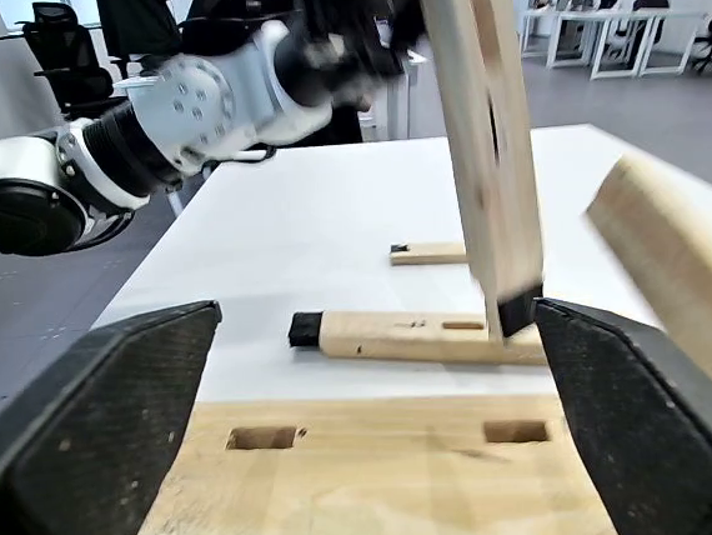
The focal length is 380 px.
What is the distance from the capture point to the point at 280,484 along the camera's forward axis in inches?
7.55

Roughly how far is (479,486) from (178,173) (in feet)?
0.944

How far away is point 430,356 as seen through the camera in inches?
11.08

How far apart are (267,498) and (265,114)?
9.16 inches

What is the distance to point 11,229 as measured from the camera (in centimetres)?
26.8

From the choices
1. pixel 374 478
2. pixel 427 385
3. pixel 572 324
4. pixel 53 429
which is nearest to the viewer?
pixel 53 429

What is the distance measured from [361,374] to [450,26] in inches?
8.64

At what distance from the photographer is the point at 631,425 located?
61mm

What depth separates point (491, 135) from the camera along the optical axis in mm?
176

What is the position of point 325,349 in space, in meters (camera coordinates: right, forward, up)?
(-0.024, 0.295, -0.065)

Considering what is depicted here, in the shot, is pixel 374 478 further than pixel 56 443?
Yes

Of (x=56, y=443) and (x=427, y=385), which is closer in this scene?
(x=56, y=443)

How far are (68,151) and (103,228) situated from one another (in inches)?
2.43

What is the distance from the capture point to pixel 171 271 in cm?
44.8

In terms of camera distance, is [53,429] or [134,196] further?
[134,196]

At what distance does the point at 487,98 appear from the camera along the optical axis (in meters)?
0.172

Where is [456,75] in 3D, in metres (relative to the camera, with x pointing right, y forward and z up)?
(0.044, 0.172, 0.084)

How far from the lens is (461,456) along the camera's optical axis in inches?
7.81

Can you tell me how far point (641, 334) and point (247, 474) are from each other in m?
0.197

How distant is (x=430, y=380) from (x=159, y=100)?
0.270m

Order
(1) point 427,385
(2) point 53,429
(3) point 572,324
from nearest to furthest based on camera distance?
(2) point 53,429 → (3) point 572,324 → (1) point 427,385

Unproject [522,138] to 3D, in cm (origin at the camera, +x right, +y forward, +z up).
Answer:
(7.9, 18.2, 6.1)

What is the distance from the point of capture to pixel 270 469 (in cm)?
20.0
